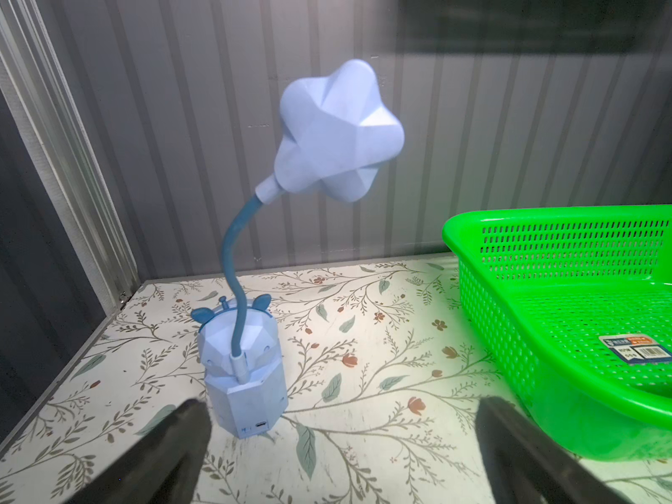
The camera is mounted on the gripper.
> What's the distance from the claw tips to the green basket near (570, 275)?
41.9 centimeters
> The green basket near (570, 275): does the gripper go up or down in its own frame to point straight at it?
down
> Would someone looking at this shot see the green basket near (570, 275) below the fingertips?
no
